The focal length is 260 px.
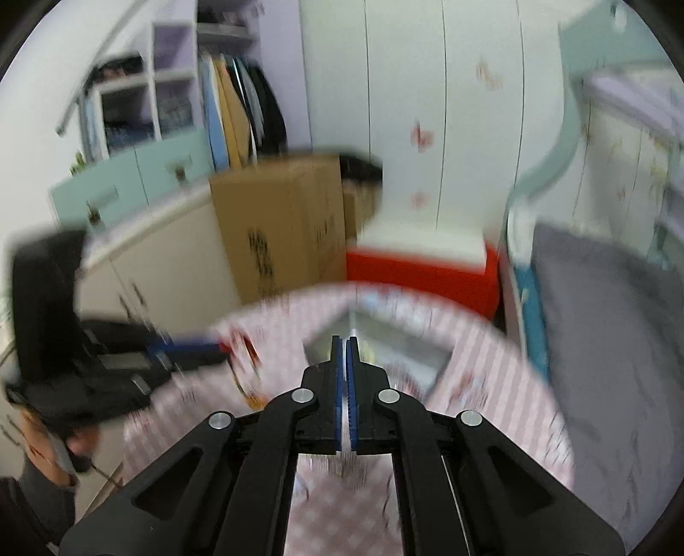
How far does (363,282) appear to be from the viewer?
1.328m

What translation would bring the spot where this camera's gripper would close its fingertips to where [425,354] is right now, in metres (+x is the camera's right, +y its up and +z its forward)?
(0.098, -0.052, 0.162)

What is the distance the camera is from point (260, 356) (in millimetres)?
353

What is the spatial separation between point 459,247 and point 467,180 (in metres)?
0.359

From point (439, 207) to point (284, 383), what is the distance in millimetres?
1289

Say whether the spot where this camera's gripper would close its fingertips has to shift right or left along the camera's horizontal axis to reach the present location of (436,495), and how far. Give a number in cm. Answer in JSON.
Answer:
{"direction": "right", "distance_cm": 2.0}

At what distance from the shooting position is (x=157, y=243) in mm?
794

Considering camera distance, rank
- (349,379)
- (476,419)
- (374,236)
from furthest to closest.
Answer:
(374,236) → (349,379) → (476,419)

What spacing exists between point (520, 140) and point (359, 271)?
1069mm

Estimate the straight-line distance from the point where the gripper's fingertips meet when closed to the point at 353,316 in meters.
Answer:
0.211

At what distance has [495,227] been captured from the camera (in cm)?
124.4

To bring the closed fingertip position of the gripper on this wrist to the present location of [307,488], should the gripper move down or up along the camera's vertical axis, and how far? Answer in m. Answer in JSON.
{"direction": "down", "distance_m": 0.173}

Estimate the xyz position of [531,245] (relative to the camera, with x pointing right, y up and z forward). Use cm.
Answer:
(85.9, 14.9, 96.3)

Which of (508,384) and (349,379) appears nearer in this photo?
(349,379)

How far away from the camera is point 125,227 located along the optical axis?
0.728 m

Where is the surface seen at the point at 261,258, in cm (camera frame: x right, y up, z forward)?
(-31.8, 8.1, 103.0)

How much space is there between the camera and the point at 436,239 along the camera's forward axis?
49.41 inches

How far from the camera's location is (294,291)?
41.51 inches

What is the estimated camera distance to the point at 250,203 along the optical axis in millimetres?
884

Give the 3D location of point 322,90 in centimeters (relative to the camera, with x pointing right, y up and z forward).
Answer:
(-10.1, 102.3, 117.0)

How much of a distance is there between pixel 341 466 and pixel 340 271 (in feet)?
3.340

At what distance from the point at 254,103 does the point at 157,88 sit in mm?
508

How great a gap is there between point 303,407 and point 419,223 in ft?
4.812

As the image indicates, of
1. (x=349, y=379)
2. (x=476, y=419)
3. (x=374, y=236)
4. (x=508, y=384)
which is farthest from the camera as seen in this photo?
(x=374, y=236)

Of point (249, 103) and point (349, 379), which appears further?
point (249, 103)

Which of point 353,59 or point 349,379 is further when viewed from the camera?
point 353,59

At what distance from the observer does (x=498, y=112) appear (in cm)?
90.7
